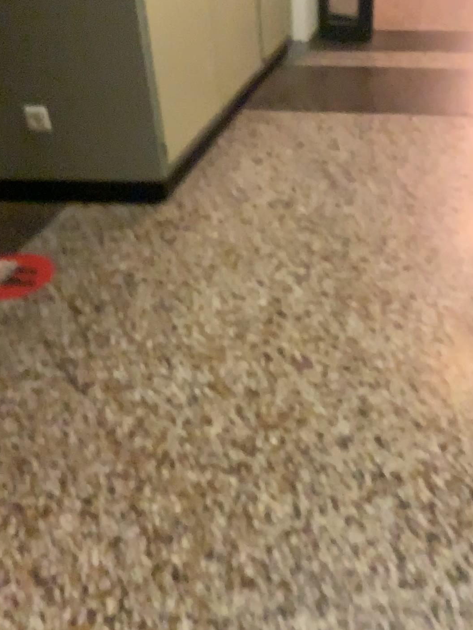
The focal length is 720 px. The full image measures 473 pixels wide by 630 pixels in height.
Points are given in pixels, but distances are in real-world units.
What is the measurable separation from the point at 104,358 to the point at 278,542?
827mm

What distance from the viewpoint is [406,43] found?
4.50 metres

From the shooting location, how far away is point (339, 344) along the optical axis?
206 centimetres

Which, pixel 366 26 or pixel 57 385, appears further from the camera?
pixel 366 26

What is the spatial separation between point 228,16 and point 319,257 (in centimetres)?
142

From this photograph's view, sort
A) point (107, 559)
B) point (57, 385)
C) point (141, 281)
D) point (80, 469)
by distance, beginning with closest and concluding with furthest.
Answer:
point (107, 559) → point (80, 469) → point (57, 385) → point (141, 281)

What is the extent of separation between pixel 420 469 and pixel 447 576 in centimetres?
29

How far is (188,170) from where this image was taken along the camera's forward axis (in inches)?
124

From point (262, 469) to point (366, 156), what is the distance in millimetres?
1863

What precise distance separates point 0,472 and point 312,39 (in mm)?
3633

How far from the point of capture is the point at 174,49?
275 cm

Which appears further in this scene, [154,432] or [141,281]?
[141,281]

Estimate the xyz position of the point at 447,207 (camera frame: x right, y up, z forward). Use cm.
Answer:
(79, 41, 271)

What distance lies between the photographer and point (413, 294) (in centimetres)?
225

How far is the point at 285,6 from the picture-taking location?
13.5 ft

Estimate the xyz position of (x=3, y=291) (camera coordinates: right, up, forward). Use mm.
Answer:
(-774, 79, 2449)

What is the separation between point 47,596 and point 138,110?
1.78 meters

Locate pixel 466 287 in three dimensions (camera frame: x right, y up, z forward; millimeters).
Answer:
(725, 85, 2249)

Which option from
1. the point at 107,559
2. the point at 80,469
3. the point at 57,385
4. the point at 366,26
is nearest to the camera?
the point at 107,559

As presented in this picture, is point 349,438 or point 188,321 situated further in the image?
point 188,321

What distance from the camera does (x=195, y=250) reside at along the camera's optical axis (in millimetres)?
2582

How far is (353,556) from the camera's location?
1477 mm

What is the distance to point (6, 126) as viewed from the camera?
2.82 metres
